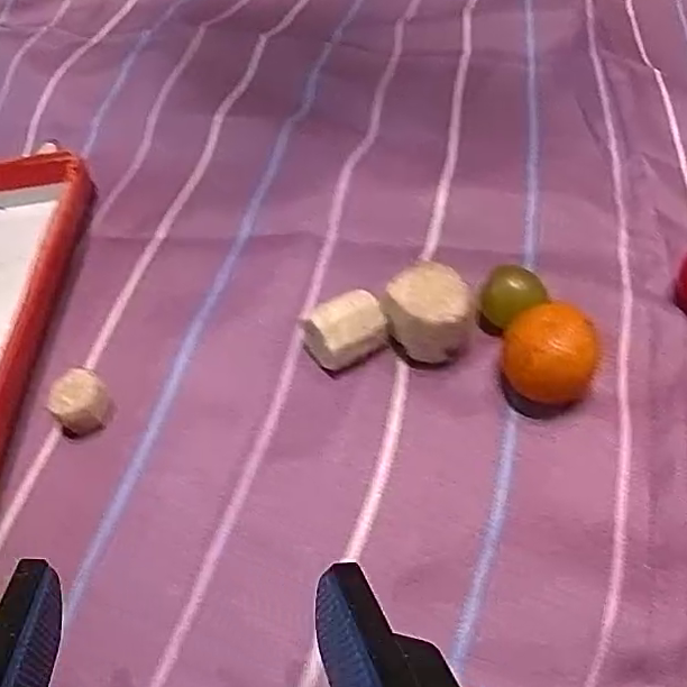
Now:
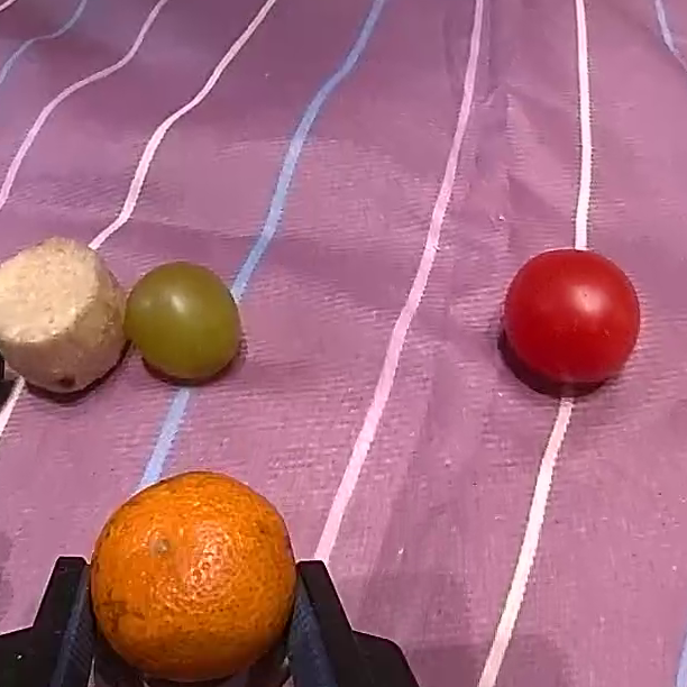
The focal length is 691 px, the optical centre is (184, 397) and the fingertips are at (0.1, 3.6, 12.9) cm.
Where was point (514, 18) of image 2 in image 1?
[630, 104]
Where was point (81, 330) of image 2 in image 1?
[467, 313]
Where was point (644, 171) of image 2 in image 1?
out of view
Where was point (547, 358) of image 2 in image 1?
out of view
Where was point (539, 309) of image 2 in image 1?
out of view
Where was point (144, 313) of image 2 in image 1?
[498, 297]
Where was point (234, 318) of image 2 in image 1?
[550, 296]
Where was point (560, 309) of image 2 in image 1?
out of view
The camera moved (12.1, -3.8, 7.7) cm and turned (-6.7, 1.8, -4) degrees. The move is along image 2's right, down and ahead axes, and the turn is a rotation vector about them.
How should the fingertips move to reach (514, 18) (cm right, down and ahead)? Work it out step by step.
In image 1: (630, 104)
Lens distortion: too large to triangulate
Estimated depth: about 19.7 cm
Right of the camera: about 11.7 cm
Down from the camera: about -13.4 cm
From the fingertips = (right, down, depth) - fingertips = (11.7, -13.4, 19.7) - (0.1, 3.6, 12.9) = (11.6, -17.0, 6.8) cm
Would the fingertips close on that exact spot? no
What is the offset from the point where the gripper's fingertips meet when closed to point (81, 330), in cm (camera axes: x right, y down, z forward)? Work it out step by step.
In image 1: (467, 313)
Lens distortion: too large to triangulate
Estimated depth: about 15.1 cm
Right of the camera = (x - centre x) * depth / focal length = (81 - 184) * 15.1 / 691 = -2.3 cm
Down from the camera = (y - centre y) * depth / focal length = (330 - 397) * 15.1 / 691 = -1.5 cm
From the fingertips = (right, down, depth) - fingertips = (-2.3, -1.5, 15.1) - (0.1, 3.6, 12.9) = (-2.4, -5.1, 2.2) cm
Would the fingertips close on that exact spot? no
